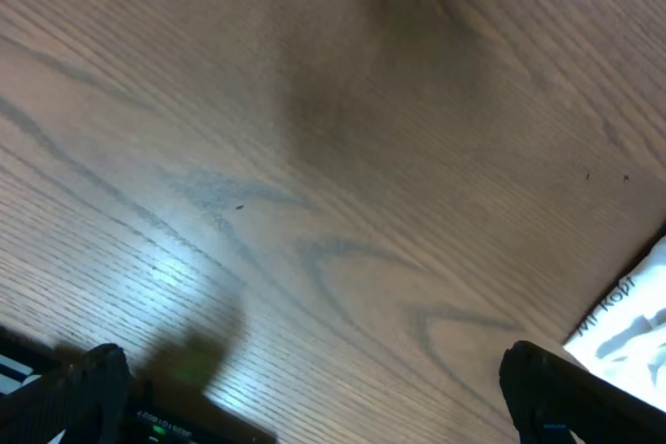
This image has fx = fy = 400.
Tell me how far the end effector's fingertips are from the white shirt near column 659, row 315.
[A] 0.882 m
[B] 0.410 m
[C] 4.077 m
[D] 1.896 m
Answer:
[B]
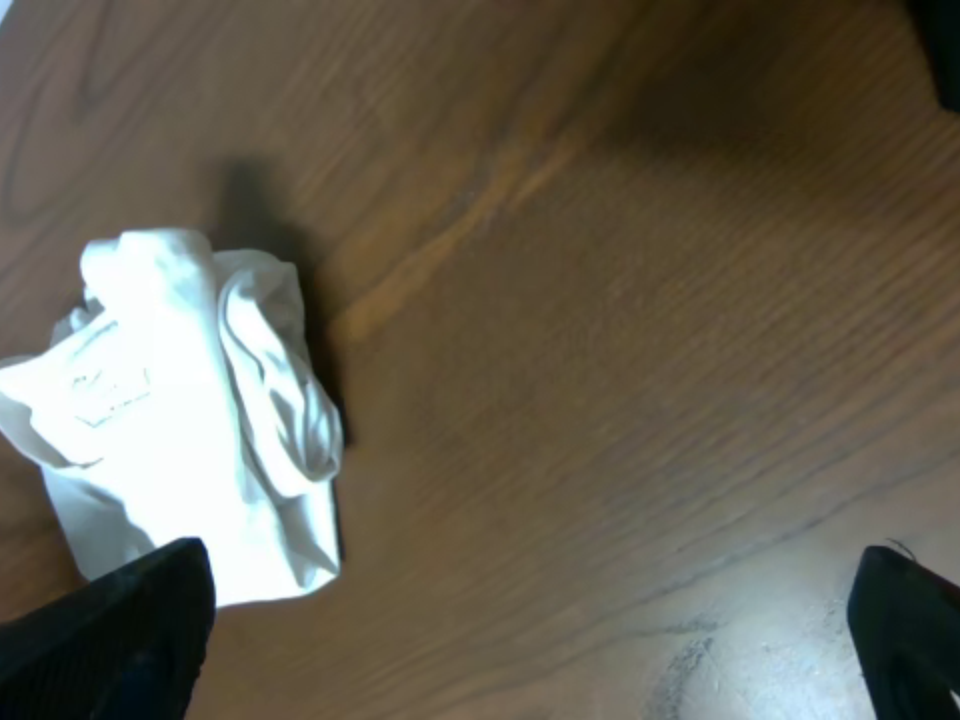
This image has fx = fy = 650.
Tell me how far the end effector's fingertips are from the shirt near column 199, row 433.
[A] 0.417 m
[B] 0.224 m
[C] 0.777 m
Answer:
[B]
